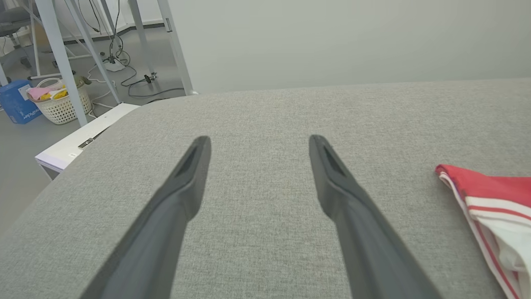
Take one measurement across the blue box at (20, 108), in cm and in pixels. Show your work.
Physical span ≈ 22.8 cm
Edges: (9, 83), (27, 122)
Apparent span = √((27 - 9)² + (122 - 83)²) = 43 px
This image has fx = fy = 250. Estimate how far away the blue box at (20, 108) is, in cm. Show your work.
Depth = focal length · physical span / apparent span = 250 · 22.8 / 43 = 132.6 cm
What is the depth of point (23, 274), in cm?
21.2
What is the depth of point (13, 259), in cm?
22.8
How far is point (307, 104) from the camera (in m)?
0.37
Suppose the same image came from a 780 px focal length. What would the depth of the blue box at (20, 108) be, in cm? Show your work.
Depth = focal length · physical span / apparent span = 780 · 22.8 / 43 = 413.6 cm
